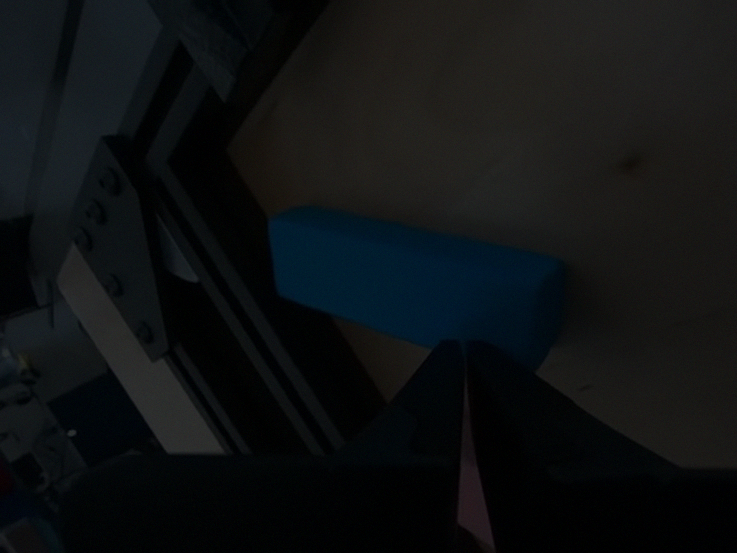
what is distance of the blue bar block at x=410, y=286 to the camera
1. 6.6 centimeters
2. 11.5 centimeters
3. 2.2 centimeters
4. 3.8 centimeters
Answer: 2.
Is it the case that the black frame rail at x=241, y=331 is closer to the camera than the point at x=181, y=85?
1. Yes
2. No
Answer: 2.
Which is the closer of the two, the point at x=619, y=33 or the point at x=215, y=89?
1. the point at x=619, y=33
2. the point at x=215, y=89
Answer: 1.
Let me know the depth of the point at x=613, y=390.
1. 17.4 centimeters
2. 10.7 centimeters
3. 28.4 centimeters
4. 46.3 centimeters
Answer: 2.
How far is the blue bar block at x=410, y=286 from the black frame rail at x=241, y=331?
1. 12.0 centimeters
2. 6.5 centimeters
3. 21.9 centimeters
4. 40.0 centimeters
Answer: 2.
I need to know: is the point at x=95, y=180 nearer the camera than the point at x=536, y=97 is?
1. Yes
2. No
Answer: 2.
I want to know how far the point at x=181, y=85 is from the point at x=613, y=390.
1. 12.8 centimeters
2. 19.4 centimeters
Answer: 1.
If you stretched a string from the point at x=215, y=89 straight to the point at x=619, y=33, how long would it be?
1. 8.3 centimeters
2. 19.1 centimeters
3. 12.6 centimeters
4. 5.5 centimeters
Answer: 1.
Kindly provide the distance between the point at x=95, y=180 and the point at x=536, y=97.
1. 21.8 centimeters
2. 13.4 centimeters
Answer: 2.
